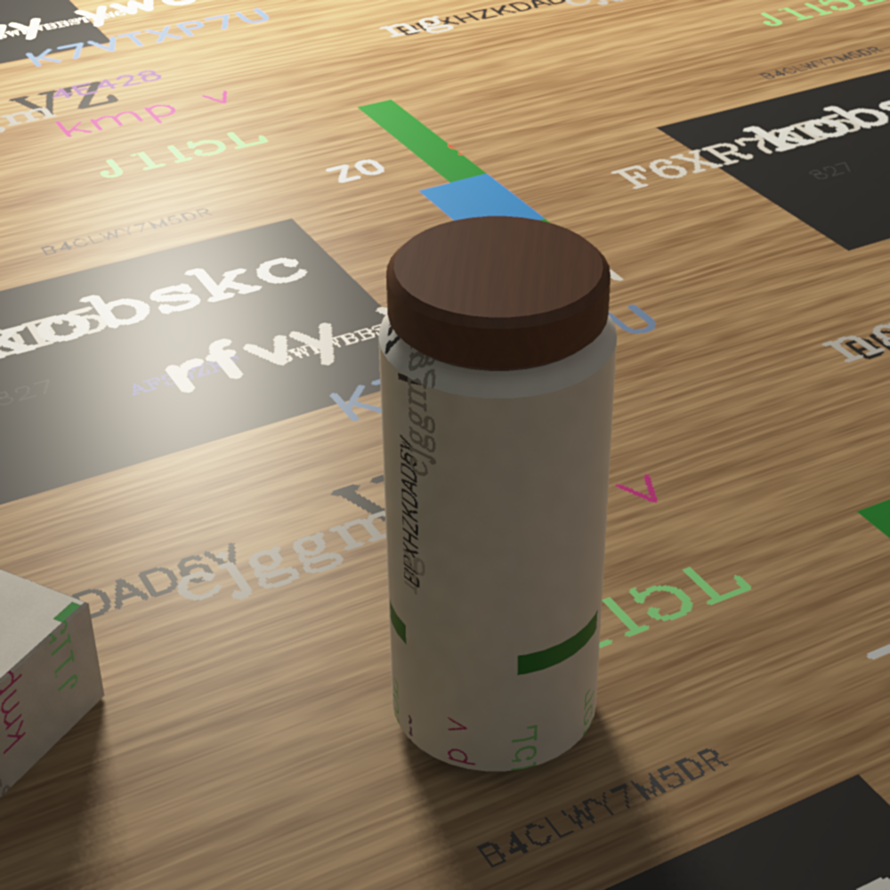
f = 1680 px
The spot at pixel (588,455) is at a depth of 42.5 cm.
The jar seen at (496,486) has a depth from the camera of 41.8 cm.
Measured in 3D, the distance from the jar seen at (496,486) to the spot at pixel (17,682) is 15.2 cm.
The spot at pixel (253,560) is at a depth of 56.4 cm.
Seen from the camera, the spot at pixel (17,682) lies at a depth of 46.8 cm.
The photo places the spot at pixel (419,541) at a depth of 43.8 cm.
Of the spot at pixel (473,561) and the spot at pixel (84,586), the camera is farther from the spot at pixel (84,586).
